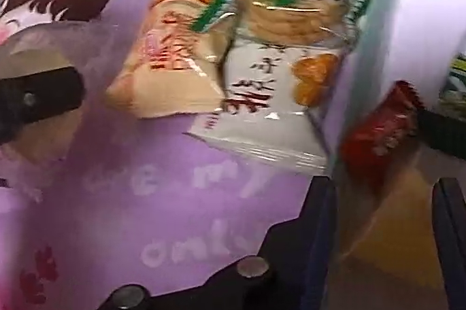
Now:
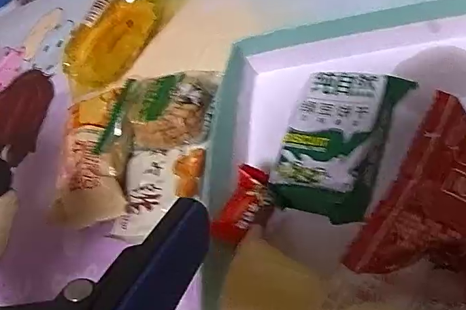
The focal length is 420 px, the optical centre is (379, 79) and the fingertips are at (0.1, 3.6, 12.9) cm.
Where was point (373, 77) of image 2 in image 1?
out of view
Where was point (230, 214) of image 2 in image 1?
[372, 135]
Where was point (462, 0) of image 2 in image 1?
out of view
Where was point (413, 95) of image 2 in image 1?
out of view
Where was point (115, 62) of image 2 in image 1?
out of view
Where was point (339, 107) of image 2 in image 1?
out of view
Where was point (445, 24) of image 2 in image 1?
out of view
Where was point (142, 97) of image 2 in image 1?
out of view
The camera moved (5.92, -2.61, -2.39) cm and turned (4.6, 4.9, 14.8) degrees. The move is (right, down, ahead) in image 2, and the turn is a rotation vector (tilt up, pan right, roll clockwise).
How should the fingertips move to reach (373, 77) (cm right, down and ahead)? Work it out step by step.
In image 1: out of view, so can't triangulate
Depth by eye ≈ 20.3 cm
Right of the camera = (x - centre x) · depth / focal length = (373 - 379) · 20.3 / 420 = -0.3 cm
Down from the camera = (y - centre y) · depth / focal length = (77 - 79) · 20.3 / 420 = -0.1 cm
From the fingertips = (right, down, depth) - fingertips = (-0.3, -0.1, 20.3) - (0.1, 3.6, 12.9) = (-0.4, -3.7, 7.4) cm
Between the fingers? no
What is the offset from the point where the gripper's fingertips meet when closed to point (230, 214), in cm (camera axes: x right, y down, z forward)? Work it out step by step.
In image 1: (372, 135)
Lens distortion: too large to triangulate
Depth by eye ≈ 17.7 cm
Right of the camera ≈ -6.8 cm
Down from the camera ≈ 6.2 cm
From the fingertips = (right, down, depth) - fingertips = (-6.8, 6.2, 17.7) - (0.1, 3.6, 12.9) = (-6.9, 2.6, 4.8) cm
Between the fingers? no
